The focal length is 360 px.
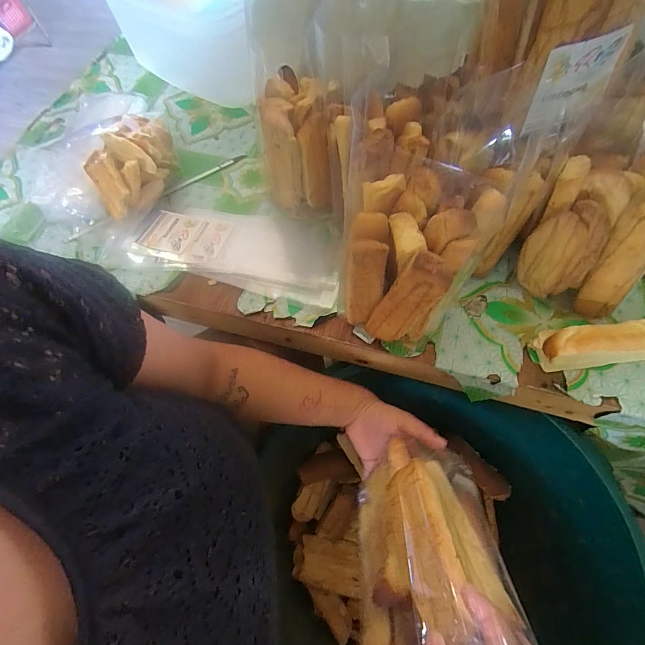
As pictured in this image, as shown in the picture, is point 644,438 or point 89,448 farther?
point 644,438

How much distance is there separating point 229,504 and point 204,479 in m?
0.025

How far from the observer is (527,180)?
0.346 m

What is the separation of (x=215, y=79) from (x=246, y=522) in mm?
700

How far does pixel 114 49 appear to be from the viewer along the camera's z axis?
74.6 cm

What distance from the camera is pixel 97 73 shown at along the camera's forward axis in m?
0.706

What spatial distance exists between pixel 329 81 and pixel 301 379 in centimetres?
36.8

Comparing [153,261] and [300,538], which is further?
[300,538]

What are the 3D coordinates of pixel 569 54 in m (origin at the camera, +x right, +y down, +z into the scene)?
(0.194, -0.210, 0.281)

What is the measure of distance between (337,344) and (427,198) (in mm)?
189

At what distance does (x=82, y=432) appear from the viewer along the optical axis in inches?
6.66

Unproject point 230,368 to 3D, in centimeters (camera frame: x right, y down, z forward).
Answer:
(-9.3, 4.7, 36.5)

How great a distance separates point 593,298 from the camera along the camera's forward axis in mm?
400

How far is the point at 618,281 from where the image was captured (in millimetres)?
374

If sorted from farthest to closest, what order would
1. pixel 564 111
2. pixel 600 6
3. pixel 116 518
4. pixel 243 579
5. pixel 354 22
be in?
pixel 354 22 > pixel 564 111 > pixel 600 6 > pixel 243 579 > pixel 116 518

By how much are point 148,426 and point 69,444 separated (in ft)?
0.142

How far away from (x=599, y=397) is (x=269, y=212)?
0.466 m

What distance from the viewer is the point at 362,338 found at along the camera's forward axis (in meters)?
0.421

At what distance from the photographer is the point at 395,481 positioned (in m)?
0.337

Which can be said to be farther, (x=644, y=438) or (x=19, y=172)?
(x=19, y=172)

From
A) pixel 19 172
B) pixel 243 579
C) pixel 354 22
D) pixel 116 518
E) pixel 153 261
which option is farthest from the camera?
pixel 19 172

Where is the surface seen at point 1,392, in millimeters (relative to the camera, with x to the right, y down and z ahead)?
(-133, 29, 149)

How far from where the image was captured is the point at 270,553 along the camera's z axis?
0.241 metres
